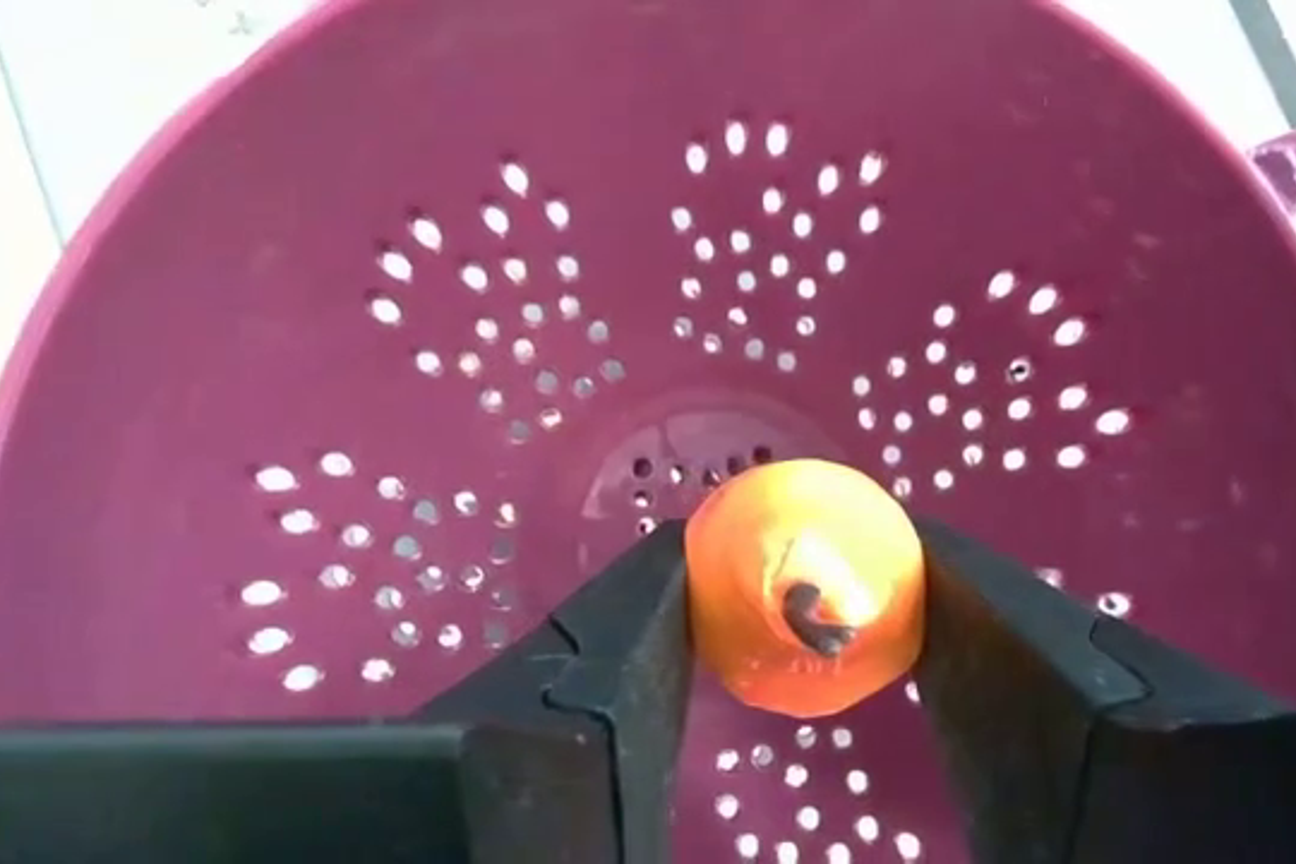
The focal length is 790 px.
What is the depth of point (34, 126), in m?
0.146
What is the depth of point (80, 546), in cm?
8.2
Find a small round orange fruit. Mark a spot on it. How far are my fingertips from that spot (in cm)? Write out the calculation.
Where the fingertips would meet: at (813, 561), depth ≈ 10.9 cm
Small round orange fruit: at (805, 562), depth ≈ 8.3 cm
Forward = object depth - fingertip depth = 8.3 - 10.9 = -2.6 cm
Right of the fingertips ≈ -0.3 cm
Down from the fingertips ≈ -0.4 cm
Total distance = √(forward² + right² + down²) = √((-2.6)² + (-0.3)² + (-0.4)²) = 2.6 cm
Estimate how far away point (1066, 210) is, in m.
0.111
